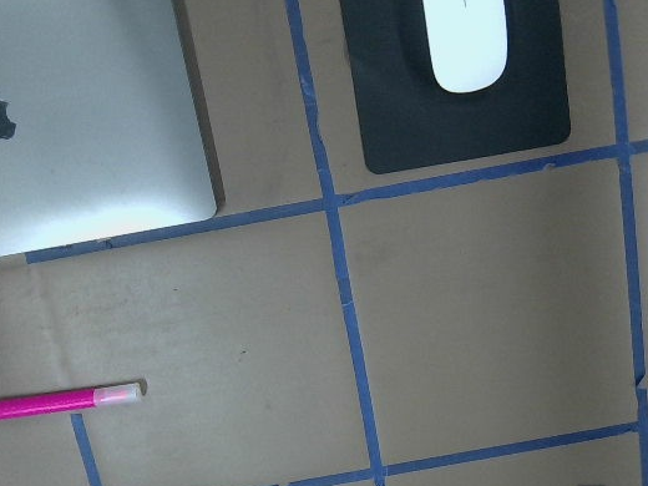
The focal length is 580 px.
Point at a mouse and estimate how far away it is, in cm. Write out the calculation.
Location: (465, 25)
Opposite edges: (429, 45), (507, 38)
Apparent size = √((507 − 429)² + (45 − 38)²) = 78 px
Actual size ≈ 5.9 cm
Distance from the camera = focal length × actual size ÷ apparent size = 580 × 5.9 ÷ 78 = 43.9 cm
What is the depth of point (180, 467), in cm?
51.1
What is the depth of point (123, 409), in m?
0.50
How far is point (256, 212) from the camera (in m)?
0.47
